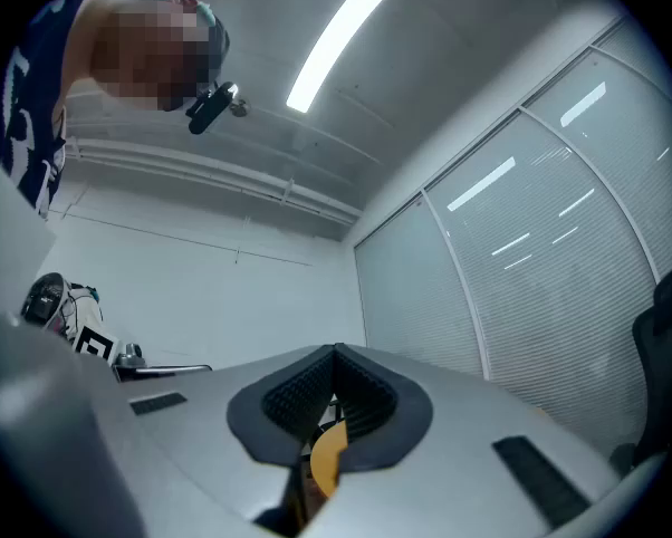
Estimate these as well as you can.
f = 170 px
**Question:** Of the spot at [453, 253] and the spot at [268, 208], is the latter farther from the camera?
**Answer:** Yes

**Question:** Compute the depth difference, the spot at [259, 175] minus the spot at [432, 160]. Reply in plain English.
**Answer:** With the spot at [432, 160] set to zero depth, the spot at [259, 175] sits at 0.25 metres.

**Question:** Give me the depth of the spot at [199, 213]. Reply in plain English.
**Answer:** In this image, the depth of the spot at [199, 213] is roughly 1.61 metres.

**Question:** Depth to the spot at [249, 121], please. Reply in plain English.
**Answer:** The distance between the lens and the spot at [249, 121] is 1.70 metres.

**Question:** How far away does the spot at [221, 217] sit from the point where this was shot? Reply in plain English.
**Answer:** Looking through the camera, the spot at [221, 217] is about 1.75 metres away.

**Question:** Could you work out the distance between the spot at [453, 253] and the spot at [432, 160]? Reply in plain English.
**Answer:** Going straight from the spot at [453, 253] to the spot at [432, 160] covers 0.94 metres.

